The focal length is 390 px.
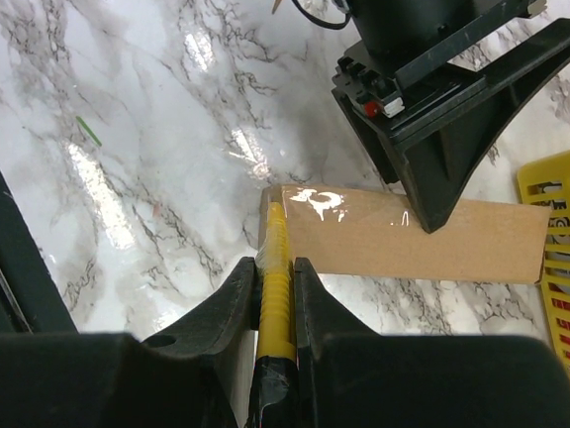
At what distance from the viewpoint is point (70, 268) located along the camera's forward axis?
0.298 m

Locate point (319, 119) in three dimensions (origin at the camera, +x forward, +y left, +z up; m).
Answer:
(0.325, -0.029, 0.079)

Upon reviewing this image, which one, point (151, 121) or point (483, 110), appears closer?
point (483, 110)

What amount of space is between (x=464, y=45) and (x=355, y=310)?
0.222 m

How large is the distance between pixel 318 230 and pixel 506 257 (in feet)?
0.403

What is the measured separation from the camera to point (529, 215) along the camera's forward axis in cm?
23.6

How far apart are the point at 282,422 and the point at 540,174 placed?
318 mm

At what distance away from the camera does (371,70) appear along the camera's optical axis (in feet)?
0.644

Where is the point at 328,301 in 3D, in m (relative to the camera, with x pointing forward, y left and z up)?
(0.100, -0.011, -0.023)

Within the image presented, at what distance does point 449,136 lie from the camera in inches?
7.52

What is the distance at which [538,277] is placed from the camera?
0.246 m

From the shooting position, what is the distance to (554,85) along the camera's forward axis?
1.171 ft

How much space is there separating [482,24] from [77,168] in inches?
11.15

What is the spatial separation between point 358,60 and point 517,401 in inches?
8.25

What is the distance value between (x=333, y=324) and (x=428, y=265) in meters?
0.172

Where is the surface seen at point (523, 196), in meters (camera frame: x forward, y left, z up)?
(0.333, -0.209, 0.015)

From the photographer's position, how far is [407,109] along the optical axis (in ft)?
0.600

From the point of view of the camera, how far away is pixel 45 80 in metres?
0.296

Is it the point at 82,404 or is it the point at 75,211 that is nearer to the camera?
the point at 82,404

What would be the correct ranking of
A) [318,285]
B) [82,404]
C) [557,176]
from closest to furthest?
[82,404], [318,285], [557,176]

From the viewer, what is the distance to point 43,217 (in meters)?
0.295

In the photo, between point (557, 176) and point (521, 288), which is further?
point (521, 288)

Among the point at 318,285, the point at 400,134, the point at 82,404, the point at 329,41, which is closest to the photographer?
the point at 82,404
